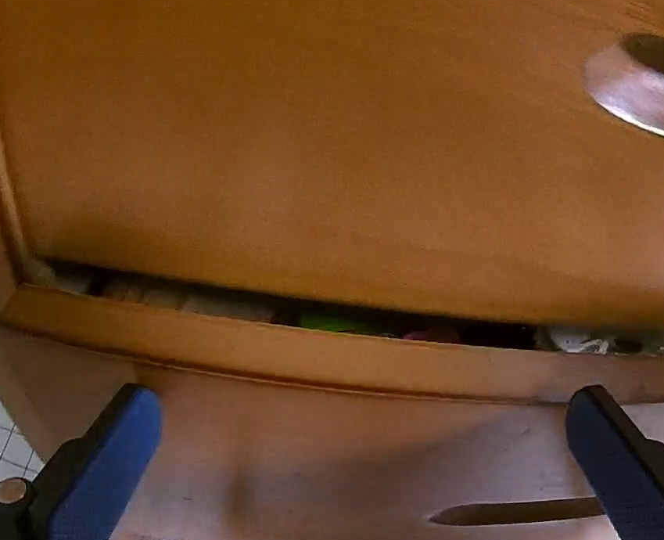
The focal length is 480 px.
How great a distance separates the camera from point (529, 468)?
0.123 metres

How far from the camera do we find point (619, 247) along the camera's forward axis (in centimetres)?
11.6

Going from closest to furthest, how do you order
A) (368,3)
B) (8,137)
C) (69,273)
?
1. (368,3)
2. (8,137)
3. (69,273)

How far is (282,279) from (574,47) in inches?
3.66

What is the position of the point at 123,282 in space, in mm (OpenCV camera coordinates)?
(-61, 4, 131)

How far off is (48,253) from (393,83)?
0.110 meters

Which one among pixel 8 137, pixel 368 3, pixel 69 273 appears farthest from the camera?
pixel 69 273

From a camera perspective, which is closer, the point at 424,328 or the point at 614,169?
the point at 614,169

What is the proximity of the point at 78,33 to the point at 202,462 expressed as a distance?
119 millimetres

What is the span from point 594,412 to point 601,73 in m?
0.076

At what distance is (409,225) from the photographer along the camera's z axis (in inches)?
4.59

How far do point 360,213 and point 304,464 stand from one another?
0.229ft

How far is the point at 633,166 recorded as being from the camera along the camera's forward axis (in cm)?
10.1

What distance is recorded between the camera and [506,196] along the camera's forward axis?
110 millimetres

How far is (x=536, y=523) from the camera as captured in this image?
154mm

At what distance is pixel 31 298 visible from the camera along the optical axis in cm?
11.3

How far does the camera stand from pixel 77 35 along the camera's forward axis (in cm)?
9.0

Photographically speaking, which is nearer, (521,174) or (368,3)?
(368,3)

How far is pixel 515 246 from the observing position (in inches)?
4.65

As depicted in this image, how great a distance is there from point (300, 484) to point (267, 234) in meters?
0.074

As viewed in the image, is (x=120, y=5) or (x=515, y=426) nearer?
(x=120, y=5)

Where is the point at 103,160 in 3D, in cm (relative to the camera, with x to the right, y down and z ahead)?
(-5.8, -2.7, 11.0)

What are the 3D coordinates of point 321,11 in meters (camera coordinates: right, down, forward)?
(-0.003, -0.052, 0.086)
